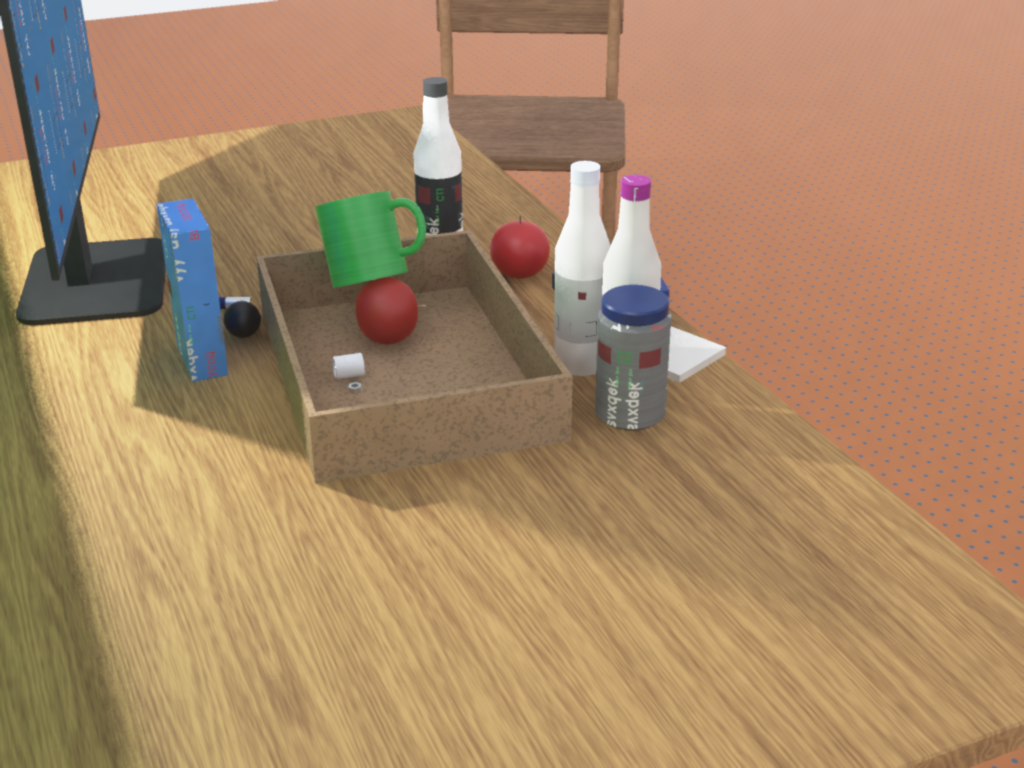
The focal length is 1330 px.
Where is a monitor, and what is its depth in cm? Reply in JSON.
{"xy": [60, 174], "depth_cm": 144.6}
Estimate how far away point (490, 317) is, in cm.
155.8
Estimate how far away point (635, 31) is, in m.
5.30
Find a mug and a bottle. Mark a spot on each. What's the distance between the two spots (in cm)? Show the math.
Mug: pixel (366, 237), depth ≈ 147.3 cm
Bottle: pixel (580, 273), depth ≈ 139.6 cm
Difference across the image ≈ 23.8 cm
Depth difference = 147.3 - 139.6 = 7.7 cm
Straight-line distance = √(difference across the image² + depth difference²) = √(23.8² + 7.7²) = 25.0 cm
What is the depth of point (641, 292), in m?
1.33
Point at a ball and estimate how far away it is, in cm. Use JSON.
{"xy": [242, 319], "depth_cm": 151.2}
